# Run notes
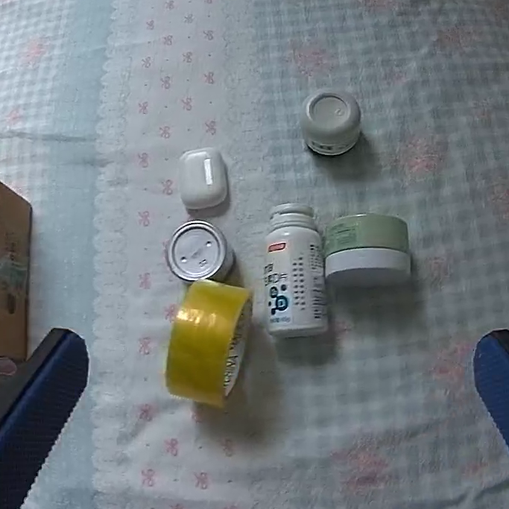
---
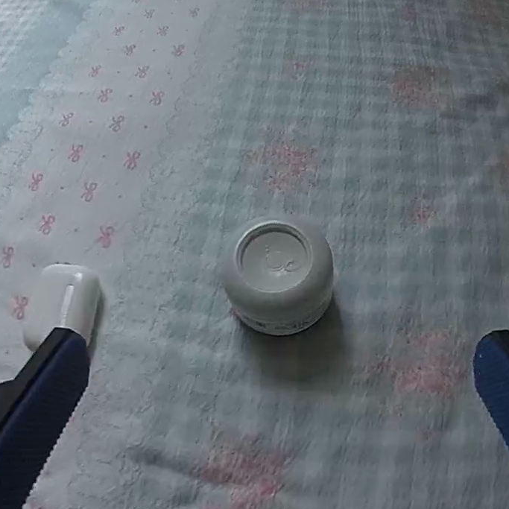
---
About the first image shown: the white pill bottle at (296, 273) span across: 4.9 cm
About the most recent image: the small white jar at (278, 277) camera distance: 21.1 cm
